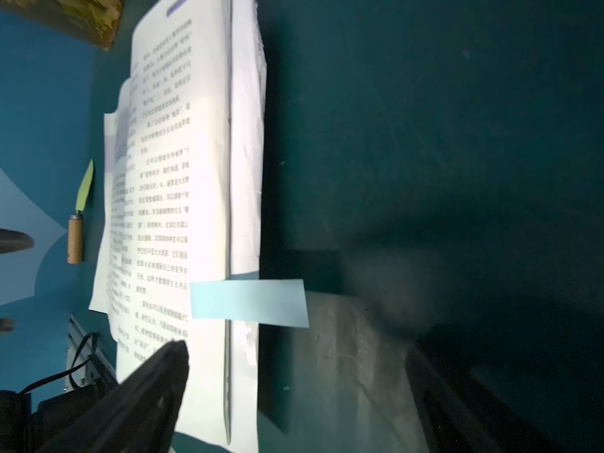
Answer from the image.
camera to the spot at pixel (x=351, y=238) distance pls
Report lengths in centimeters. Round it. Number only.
12
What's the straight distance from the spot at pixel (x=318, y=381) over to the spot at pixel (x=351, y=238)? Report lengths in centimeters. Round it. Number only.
7
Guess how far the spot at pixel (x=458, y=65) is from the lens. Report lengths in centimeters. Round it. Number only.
10
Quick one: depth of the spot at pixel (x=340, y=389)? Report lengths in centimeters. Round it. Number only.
12
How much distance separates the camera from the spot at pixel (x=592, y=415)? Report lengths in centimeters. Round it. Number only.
7
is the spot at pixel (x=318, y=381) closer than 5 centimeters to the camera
No
